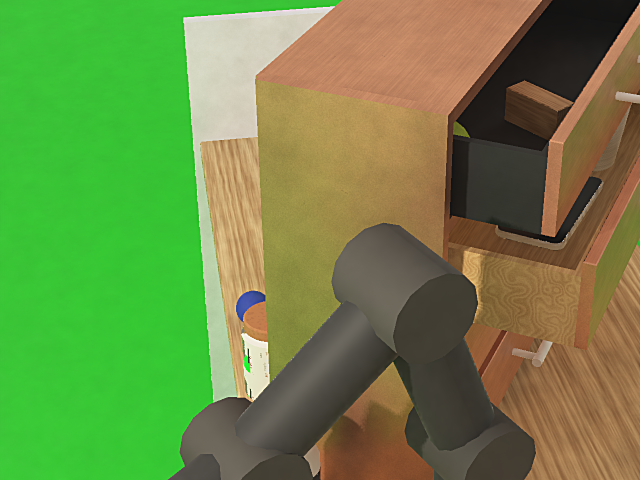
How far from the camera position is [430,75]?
3.746ft

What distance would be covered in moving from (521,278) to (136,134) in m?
2.461

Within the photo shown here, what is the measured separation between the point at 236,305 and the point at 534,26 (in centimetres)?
48.3

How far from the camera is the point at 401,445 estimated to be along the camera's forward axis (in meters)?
1.286

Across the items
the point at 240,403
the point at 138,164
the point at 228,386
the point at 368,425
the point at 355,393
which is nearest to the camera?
the point at 355,393

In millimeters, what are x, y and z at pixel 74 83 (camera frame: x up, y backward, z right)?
(452, -3776, -709)

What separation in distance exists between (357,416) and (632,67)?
438 millimetres

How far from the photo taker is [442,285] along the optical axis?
99.1 centimetres

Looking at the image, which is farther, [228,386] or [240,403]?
[228,386]

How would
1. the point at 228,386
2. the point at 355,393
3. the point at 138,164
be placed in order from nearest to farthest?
the point at 355,393
the point at 228,386
the point at 138,164

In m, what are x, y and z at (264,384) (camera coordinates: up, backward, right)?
(-0.160, -1.448, -0.061)

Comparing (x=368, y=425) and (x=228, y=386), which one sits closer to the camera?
(x=368, y=425)

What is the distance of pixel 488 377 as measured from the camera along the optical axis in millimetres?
1363

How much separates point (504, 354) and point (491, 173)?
35.0 cm

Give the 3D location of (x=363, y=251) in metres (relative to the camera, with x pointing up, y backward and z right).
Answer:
(-0.009, -1.027, 0.034)

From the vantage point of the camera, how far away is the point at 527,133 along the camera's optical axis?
4.181ft

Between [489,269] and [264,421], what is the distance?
25.2 cm

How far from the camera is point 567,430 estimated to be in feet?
4.681

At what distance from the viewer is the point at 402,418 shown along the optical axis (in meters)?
1.267

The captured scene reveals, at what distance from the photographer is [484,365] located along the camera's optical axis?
53.25 inches

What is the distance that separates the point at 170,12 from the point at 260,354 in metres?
2.943

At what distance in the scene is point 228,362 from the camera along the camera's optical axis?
2239mm
